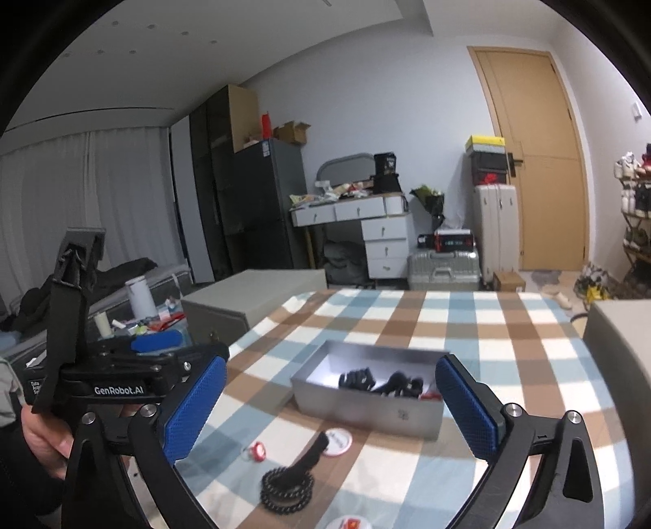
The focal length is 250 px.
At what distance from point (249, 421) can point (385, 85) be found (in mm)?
2542

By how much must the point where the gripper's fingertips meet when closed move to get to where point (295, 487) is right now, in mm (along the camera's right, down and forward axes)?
(-36, 158, 48)

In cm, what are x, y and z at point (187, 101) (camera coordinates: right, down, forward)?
(-178.0, -222.5, 209.0)

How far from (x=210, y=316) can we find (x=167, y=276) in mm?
1236

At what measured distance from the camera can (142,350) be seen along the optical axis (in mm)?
183

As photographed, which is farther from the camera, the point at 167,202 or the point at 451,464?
the point at 167,202

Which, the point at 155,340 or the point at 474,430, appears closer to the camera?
the point at 474,430

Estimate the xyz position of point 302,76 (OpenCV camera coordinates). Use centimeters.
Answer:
(-32.5, -221.5, 201.4)

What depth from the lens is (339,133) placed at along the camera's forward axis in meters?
2.104

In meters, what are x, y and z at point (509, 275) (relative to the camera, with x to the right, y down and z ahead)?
(1.127, -0.044, 1.312)

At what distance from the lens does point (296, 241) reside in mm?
2240

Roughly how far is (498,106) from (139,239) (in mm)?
4244

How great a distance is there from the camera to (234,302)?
664 mm

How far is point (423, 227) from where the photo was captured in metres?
2.005

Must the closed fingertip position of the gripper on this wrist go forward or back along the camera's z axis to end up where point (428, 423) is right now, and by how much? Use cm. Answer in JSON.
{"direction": "forward", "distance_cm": 8.9}

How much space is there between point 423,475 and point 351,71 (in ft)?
9.119

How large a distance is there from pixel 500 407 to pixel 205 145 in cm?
316.7

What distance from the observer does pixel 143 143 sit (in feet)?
7.677

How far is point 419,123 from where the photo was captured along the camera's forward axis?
5.788 ft

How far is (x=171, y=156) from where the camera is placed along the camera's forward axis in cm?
264.7

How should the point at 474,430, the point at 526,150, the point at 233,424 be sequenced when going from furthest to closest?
the point at 526,150 → the point at 233,424 → the point at 474,430

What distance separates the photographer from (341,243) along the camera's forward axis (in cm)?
226.4

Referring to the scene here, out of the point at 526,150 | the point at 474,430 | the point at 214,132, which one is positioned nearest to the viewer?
the point at 474,430

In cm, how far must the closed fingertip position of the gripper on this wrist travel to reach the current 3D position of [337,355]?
24.5

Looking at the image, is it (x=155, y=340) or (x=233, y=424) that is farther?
(x=233, y=424)

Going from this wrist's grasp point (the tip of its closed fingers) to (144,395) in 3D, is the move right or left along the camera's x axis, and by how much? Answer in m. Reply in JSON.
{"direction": "left", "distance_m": 0.107}

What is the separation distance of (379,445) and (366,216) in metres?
1.715
